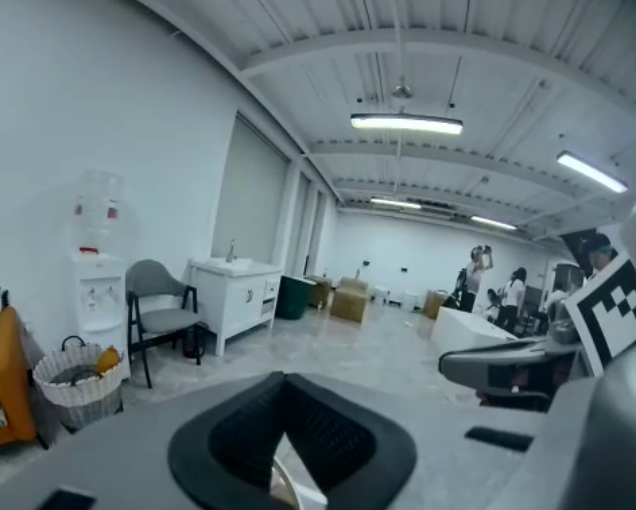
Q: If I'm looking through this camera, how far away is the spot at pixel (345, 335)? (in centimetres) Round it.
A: 277 centimetres
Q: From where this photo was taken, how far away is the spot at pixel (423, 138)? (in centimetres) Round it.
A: 269 centimetres
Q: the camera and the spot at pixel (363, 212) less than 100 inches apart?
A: No
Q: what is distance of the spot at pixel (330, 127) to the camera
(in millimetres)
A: 2877 millimetres
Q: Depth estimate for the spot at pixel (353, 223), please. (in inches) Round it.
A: 234 inches
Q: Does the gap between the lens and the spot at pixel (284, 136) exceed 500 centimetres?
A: No
